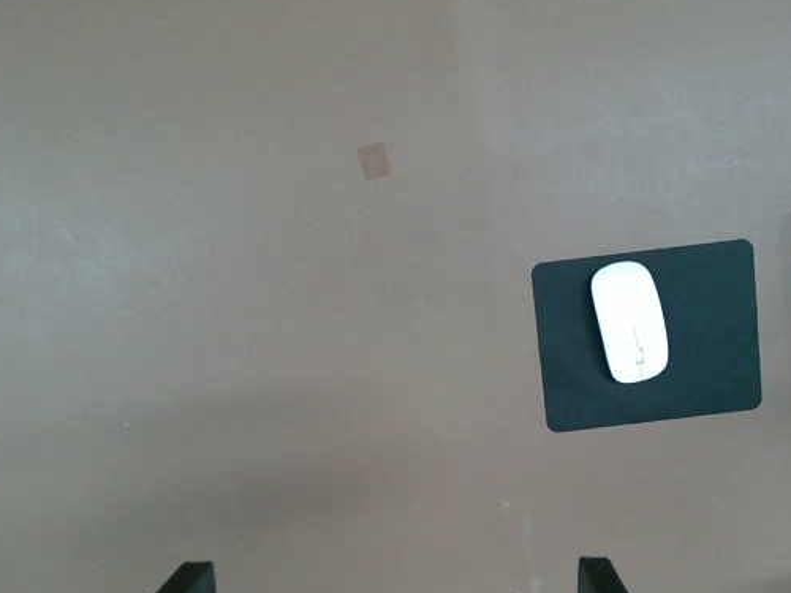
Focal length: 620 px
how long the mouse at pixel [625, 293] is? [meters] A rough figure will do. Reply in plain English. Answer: Best guess, 0.11 m.
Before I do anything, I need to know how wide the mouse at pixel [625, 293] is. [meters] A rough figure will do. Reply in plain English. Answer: Approximately 0.06 m.
